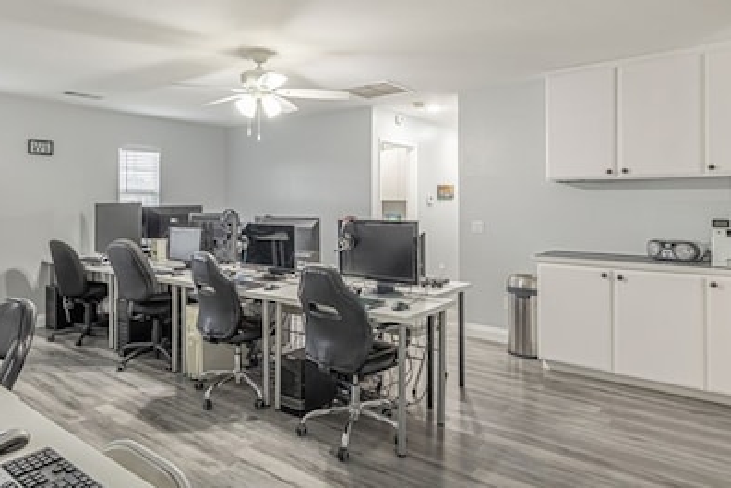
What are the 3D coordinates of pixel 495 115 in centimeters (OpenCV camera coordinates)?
(132, -134, 531)

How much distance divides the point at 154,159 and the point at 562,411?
5.71m

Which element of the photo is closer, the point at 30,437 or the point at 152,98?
the point at 30,437

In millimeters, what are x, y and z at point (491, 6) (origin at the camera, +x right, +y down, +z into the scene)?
(755, -1443, 3048)

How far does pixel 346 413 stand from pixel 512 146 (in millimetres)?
3162

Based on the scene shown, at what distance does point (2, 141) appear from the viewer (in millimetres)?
5108

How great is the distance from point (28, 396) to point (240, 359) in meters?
1.57

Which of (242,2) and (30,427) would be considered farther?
(242,2)

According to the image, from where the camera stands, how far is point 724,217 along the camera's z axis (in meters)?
4.29

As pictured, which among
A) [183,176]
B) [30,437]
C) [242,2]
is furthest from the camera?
[183,176]

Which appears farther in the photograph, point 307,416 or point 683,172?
point 683,172

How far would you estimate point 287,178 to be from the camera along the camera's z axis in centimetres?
699

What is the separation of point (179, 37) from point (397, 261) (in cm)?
222

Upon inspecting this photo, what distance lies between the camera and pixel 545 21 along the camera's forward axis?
333 cm

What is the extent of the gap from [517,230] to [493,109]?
1259 millimetres

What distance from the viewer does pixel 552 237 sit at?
16.7ft

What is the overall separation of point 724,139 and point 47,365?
5.77 m

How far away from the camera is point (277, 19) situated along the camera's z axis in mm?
3139

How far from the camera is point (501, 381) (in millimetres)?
4319

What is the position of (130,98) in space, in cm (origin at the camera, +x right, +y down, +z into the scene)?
(-271, -166, 548)

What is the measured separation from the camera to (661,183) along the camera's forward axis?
4510 millimetres

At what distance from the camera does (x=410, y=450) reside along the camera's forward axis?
3.08 metres

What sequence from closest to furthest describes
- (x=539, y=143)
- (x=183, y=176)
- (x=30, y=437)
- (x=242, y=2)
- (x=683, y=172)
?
(x=30, y=437), (x=242, y=2), (x=683, y=172), (x=539, y=143), (x=183, y=176)
